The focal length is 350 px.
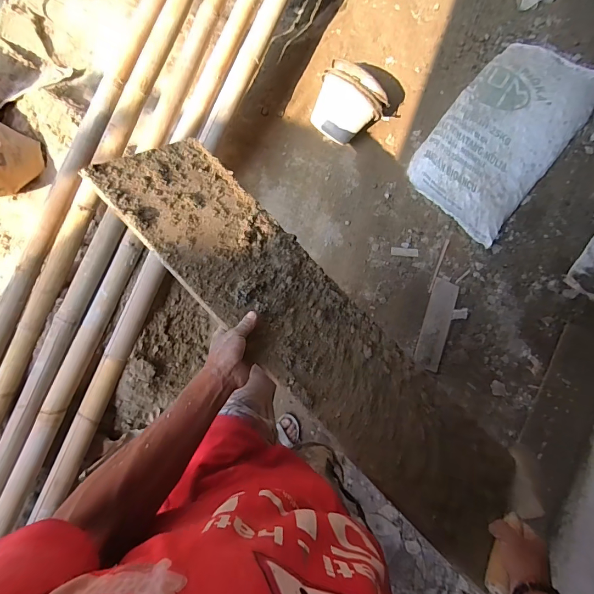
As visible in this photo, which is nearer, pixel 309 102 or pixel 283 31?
pixel 309 102

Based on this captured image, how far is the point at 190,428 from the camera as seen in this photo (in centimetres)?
44.3

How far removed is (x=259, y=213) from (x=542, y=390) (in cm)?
131.5

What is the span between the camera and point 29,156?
1.357 meters

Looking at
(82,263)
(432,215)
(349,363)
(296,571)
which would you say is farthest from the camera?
(432,215)

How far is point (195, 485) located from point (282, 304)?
0.962 ft

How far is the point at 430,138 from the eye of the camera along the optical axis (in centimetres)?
140.7

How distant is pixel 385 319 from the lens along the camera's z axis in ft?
4.511

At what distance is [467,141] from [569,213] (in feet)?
1.606

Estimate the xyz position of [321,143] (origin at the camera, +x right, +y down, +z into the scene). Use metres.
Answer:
(0.104, -0.645, 1.465)

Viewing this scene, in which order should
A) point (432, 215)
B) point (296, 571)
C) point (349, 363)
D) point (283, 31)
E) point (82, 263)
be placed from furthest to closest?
1. point (283, 31)
2. point (432, 215)
3. point (82, 263)
4. point (349, 363)
5. point (296, 571)

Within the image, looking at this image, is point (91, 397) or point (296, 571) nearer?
point (296, 571)

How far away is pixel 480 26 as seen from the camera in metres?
1.615

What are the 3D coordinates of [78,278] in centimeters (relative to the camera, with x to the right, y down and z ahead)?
(-67.1, -6.0, 107.5)

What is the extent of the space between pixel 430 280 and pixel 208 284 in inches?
42.47

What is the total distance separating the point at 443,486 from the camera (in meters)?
0.578

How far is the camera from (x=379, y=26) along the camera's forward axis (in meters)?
1.564

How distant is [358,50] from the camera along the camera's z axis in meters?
1.544

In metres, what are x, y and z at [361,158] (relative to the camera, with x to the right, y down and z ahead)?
(0.266, -0.574, 1.456)

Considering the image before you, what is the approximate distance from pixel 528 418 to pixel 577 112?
1177 millimetres

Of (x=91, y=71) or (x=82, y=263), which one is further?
(x=91, y=71)

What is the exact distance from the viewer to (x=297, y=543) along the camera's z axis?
0.285m

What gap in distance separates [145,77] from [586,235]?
5.499 feet
